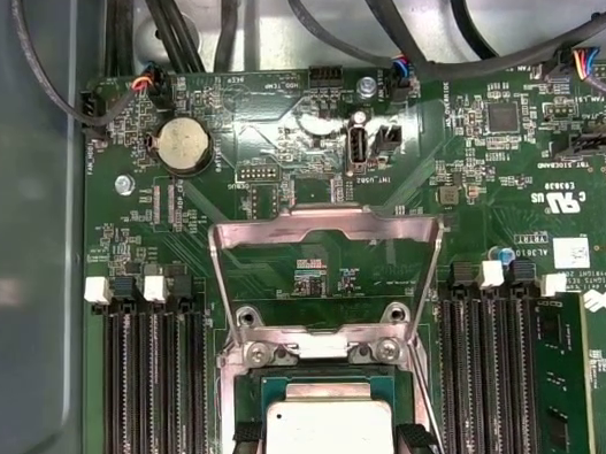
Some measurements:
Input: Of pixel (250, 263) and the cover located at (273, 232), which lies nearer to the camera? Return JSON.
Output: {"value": "cover located at (273, 232)"}
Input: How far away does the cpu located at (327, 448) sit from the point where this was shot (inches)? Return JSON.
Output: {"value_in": 5.6}
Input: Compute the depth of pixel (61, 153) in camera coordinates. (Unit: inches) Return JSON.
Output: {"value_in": 6.5}
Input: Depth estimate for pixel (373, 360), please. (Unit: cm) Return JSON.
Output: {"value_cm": 16.1}
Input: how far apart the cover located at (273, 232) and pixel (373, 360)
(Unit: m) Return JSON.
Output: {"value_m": 0.070}
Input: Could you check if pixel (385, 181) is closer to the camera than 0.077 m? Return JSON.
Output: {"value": false}
